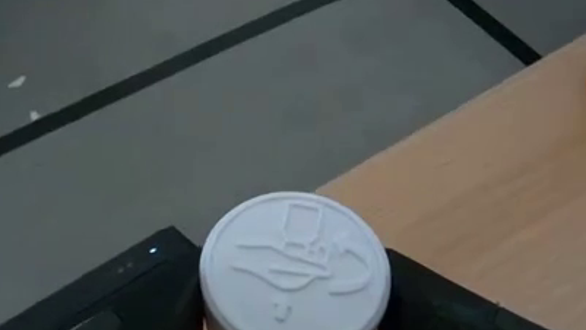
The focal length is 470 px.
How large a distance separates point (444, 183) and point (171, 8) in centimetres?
169.7

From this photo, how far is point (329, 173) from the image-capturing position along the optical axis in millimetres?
1355

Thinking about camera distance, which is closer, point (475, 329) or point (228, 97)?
point (475, 329)

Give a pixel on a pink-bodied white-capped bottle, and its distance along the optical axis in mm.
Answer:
(293, 308), 87 mm

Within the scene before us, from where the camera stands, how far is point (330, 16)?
168.9 centimetres

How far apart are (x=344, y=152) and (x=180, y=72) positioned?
1.983 feet

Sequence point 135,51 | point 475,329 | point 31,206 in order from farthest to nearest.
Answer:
point 135,51 → point 31,206 → point 475,329

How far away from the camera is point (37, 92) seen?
1494mm

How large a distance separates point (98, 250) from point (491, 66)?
4.314 ft

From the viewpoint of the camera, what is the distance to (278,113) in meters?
1.464

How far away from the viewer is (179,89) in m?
1.509

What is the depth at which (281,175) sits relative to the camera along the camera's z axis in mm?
1349

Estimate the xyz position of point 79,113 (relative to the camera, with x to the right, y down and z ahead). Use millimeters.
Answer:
(-678, -166, 1456)

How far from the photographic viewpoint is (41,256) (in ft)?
3.937

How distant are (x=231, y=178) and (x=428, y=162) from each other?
1165 millimetres

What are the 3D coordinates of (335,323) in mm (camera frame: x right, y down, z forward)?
(8, 29, 86)

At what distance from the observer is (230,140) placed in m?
1.408

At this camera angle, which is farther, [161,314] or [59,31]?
[59,31]
